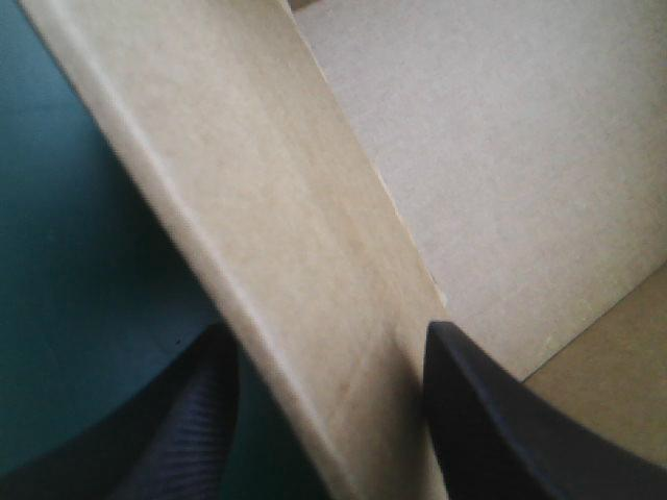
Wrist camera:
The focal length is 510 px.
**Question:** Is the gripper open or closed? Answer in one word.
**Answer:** Open

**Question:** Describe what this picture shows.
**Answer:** A close-up of two dark gripper fingers on either side of a brown cardboard wall, with more cardboard to the right and a dark teal surface to the left.

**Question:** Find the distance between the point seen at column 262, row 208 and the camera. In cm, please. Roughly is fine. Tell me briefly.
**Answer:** That's 9 cm.

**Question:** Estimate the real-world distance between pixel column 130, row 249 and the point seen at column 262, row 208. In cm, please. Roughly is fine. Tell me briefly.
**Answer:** Roughly 12 cm in a straight line.

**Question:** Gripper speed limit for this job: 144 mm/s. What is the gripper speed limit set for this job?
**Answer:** 144 mm/s

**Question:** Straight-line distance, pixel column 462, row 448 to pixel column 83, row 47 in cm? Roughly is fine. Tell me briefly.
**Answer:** Roughly 9 cm.

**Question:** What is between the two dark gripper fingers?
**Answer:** A brown cardboard flap or wall is between the two fingers.

